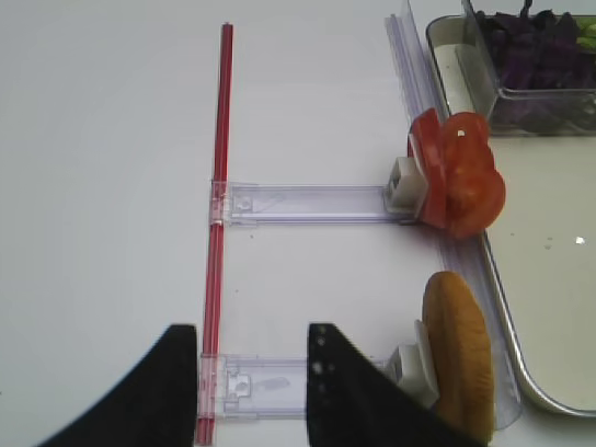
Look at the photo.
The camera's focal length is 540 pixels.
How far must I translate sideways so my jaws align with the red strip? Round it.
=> Left 0.02 m.
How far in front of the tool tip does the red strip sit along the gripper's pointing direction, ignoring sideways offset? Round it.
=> 0.24 m.
